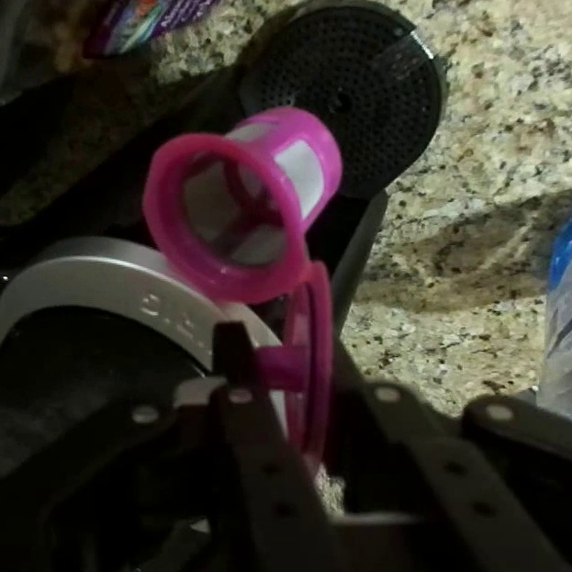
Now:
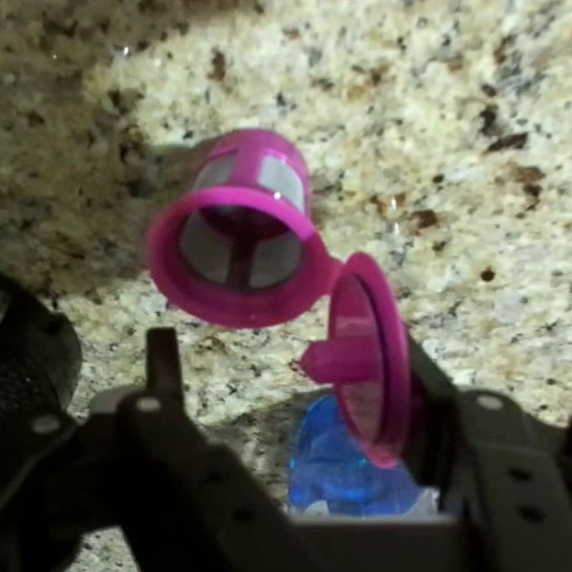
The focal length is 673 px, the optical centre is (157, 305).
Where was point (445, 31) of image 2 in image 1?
out of view
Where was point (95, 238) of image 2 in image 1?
[509, 20]
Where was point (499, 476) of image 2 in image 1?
on the gripper
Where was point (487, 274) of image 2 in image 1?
out of view
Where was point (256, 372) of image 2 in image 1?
[566, 157]
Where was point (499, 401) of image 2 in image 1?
on the gripper
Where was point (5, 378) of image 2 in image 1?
[406, 105]
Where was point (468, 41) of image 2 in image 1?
out of view
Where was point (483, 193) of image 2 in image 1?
out of view
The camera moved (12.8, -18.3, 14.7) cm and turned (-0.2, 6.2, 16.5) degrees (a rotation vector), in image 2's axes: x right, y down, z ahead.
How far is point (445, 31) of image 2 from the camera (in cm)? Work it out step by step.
Match in image 1: out of view, so can't triangulate
Estimated depth ≈ 17.8 cm
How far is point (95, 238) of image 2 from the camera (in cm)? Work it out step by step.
Match in image 1: (509, 20)
Lens distortion: small
Corrected for the turn = (509, 20) rotated by (0.2, -6.2, -16.5) degrees = (332, -45)
Parallax in y = -45 - 238 = -283 px
Pixels from centre = -45 - 305 = -350 px
Depth = (focal length × move down - pixels from centre × move ahead) / parallax = (673 × (-18.3) - (-350) × 14.7) / (-283) = (-12315.9 - (-5145)) / (-283) = -7170.9 / (-283) = 25.3 cm
